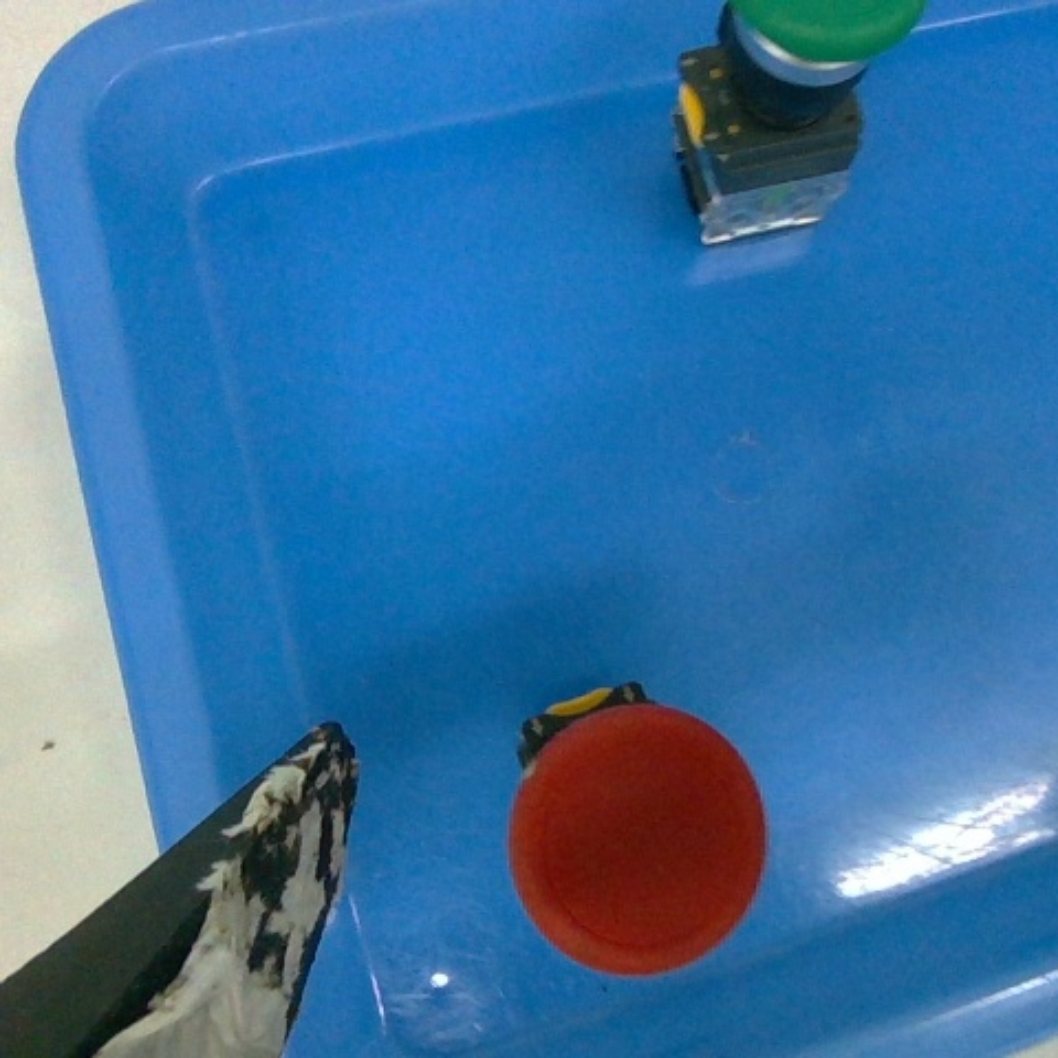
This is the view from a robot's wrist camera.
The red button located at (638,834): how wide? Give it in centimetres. 3.8
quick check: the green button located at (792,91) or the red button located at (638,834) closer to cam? red button
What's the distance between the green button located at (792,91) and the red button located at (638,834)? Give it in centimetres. 14.0
